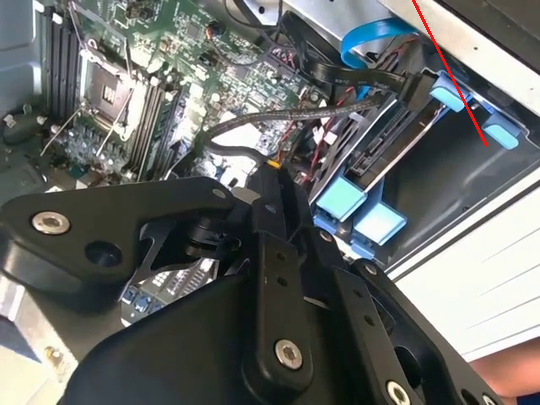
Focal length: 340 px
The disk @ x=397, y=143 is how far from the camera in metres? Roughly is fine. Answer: 0.18
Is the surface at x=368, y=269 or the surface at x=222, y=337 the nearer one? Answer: surface at x=222, y=337
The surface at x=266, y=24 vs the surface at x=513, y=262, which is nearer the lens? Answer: surface at x=266, y=24
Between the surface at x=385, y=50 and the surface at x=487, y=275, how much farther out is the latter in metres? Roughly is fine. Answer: 0.19
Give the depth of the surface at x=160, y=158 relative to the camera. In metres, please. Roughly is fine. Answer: 0.41
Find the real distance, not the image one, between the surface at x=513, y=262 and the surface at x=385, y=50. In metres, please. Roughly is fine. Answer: 0.31
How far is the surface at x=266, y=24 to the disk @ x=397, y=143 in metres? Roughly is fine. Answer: 0.19
